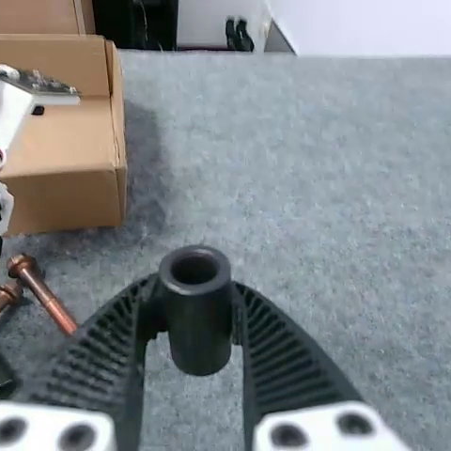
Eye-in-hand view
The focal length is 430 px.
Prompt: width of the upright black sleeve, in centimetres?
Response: 1.9

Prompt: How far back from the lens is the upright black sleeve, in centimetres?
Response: 11.4

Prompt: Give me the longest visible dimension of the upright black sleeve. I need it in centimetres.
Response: 4.2

